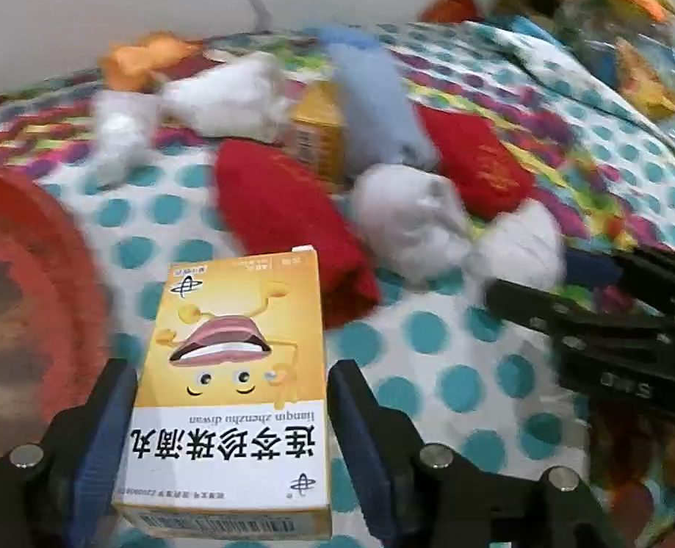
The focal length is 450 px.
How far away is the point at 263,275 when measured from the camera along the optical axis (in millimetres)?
130

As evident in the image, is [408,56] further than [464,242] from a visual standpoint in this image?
Yes

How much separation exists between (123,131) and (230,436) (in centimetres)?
22.1

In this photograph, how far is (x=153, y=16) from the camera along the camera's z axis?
1.153 ft

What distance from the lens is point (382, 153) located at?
0.226m

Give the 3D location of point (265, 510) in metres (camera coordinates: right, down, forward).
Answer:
(-0.013, 0.051, 0.087)

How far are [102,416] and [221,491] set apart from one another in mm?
31

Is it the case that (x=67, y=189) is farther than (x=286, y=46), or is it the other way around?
(x=286, y=46)

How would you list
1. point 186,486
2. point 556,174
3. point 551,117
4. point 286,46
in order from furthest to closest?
point 286,46 → point 551,117 → point 556,174 → point 186,486

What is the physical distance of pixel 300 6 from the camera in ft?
1.359

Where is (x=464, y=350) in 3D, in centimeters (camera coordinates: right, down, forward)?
(6.6, 3.9, 22.4)

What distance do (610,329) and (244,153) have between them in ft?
0.631

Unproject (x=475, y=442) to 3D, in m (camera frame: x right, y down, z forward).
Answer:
(0.067, 0.077, 0.194)

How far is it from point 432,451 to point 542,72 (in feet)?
1.487

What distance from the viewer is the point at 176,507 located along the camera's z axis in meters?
0.086

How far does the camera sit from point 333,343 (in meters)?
0.217

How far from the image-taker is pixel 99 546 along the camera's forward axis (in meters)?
0.140

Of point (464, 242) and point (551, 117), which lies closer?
point (464, 242)

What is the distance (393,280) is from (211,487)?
17.0 centimetres

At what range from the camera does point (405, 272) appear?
231 millimetres

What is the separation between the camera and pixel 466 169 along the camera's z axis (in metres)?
0.265

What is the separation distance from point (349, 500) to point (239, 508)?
0.100 meters

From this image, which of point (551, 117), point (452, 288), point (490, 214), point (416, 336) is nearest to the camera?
point (416, 336)
